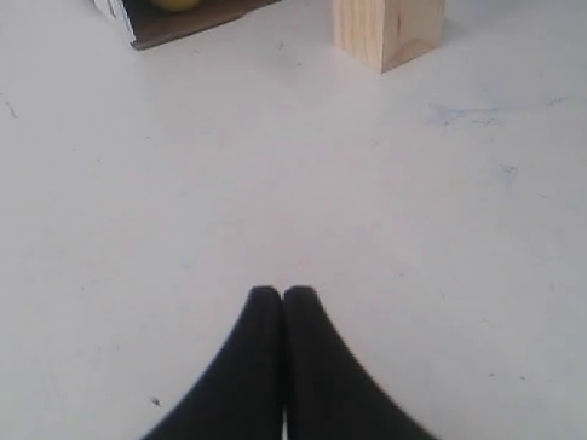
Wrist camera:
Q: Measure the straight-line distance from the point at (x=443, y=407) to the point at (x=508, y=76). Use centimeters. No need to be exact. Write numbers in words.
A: twenty-seven centimetres
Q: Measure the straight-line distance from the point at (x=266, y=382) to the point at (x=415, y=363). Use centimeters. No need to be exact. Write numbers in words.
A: twenty centimetres
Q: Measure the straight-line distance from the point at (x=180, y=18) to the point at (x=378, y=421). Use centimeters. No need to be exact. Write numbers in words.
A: forty-nine centimetres
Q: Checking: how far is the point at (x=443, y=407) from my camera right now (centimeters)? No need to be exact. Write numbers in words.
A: twenty-six centimetres
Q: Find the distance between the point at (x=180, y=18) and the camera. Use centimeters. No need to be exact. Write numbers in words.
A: fifty-one centimetres
